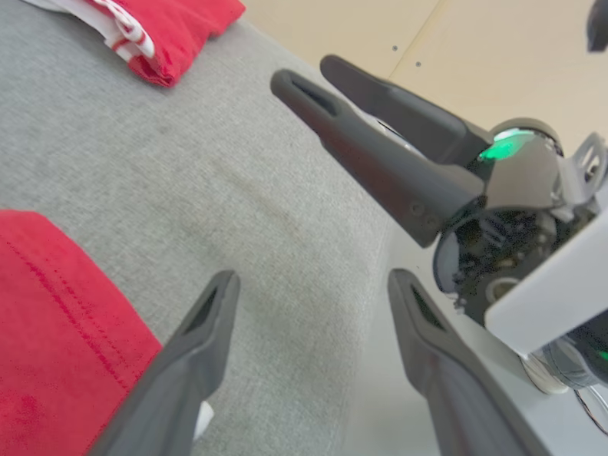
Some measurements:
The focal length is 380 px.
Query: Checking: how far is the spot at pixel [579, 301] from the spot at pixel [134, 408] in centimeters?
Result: Just about 10.3 cm.
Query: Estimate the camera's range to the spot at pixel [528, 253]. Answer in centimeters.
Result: It's about 9.9 cm away.
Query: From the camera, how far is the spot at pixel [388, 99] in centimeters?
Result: The depth is 15.1 cm.
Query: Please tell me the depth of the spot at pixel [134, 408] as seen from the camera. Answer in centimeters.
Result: 6.2 cm from the camera.
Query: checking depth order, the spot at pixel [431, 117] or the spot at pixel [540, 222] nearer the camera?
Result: The spot at pixel [540, 222] is closest.
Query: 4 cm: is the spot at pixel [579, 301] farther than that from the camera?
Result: Yes
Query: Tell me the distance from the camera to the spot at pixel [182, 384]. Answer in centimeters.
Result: The spot at pixel [182, 384] sits about 6.9 cm away.
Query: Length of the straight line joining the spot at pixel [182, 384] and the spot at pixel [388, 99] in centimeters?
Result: About 12.8 cm apart.
